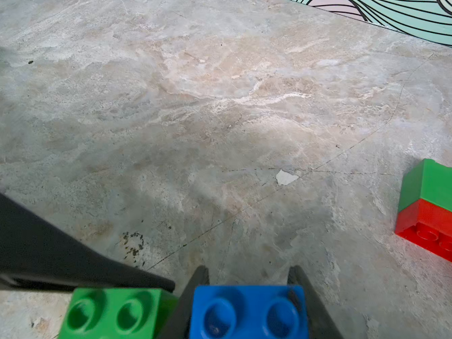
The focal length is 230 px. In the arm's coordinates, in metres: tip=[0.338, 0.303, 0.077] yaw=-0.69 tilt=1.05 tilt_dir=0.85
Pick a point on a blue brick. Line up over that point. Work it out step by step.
Blue brick: pixel (248, 321)
Spot straight below the gripper: (239, 292)
Gap right in the image ≈ -0.001 m
Gap up in the image ≈ -0.013 m
Image right, in the arm's axes = (cos(yaw), sin(yaw)) = (cos(-0.69), sin(-0.69)) = (0.771, -0.637)
Image up, in the arm's axes = (-sin(yaw), cos(yaw)) = (0.637, 0.771)
Move = gap right * image right + gap up * image up = -0.001 * (0.771, -0.637) + (-0.013) * (0.637, 0.771) = (-0.009, -0.009) m
Target = tip + move = (0.338, 0.303) + (-0.009, -0.009) = (0.329, 0.294) m
Distance to move = sqrt((-0.009)^2 + (-0.009)^2) = 0.013 m
Already lined up (within 0.02 m)? 0.013 < 0.02, so yes
